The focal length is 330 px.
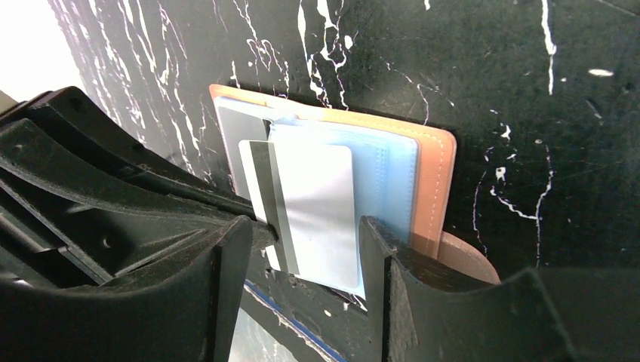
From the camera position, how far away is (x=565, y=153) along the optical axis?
0.290ft

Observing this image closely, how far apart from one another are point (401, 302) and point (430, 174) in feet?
0.187

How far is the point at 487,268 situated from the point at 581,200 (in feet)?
0.134

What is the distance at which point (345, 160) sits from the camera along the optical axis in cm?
13.8

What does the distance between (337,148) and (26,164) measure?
0.119 metres

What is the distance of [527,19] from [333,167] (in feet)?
0.275

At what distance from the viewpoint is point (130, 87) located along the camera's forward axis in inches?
13.90

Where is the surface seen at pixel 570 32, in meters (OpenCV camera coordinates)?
(0.060, -0.037, 0.078)

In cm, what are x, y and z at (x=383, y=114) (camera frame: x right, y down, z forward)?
(2.5, -2.7, 12.7)

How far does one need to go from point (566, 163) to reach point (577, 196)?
10mm

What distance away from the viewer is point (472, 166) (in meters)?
0.109

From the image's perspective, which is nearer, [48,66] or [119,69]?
[119,69]

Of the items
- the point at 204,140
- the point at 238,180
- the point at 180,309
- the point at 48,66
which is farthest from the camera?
the point at 48,66

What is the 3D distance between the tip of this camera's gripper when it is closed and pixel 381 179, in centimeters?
4.1

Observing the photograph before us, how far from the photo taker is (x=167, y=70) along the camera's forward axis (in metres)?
0.263

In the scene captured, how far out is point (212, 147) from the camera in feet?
0.842

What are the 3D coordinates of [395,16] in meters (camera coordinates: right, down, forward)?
(0.025, -0.056, 0.108)

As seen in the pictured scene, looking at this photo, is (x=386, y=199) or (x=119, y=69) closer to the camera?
(x=386, y=199)

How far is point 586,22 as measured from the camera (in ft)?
0.248

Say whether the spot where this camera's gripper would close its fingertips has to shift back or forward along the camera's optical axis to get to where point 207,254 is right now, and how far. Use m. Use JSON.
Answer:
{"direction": "back", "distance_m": 0.054}

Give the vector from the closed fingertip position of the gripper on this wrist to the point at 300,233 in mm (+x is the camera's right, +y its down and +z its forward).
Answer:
(-3, 8, 22)

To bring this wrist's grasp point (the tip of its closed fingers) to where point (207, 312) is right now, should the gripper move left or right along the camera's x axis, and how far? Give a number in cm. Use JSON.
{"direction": "left", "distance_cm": 2.3}

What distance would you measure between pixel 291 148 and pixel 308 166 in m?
0.011

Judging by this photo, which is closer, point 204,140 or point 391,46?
point 391,46

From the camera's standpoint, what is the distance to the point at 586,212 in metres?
0.090

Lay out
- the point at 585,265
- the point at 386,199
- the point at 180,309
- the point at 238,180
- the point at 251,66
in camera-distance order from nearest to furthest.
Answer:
the point at 180,309, the point at 585,265, the point at 386,199, the point at 251,66, the point at 238,180

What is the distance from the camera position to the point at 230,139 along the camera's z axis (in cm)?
22.1
